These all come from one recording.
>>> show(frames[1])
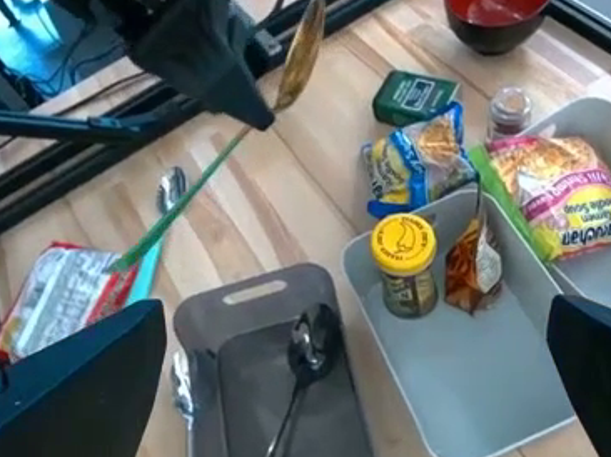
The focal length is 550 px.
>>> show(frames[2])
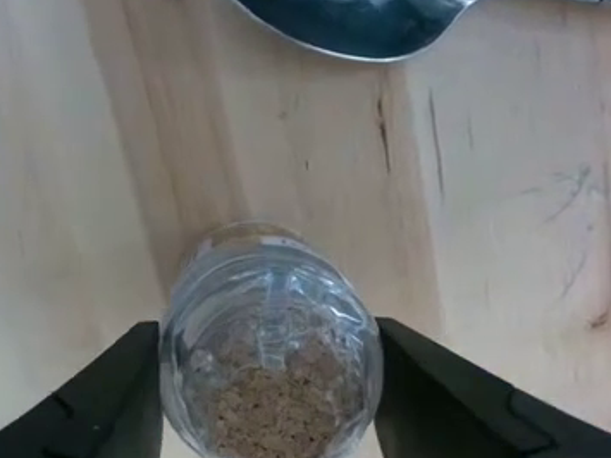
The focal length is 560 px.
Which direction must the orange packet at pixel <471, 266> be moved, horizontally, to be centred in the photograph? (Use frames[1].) Left.
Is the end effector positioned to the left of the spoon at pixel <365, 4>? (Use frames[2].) Yes.
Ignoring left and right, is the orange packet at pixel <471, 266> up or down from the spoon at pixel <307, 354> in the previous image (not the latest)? Up.
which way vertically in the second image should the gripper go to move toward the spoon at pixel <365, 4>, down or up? Up.
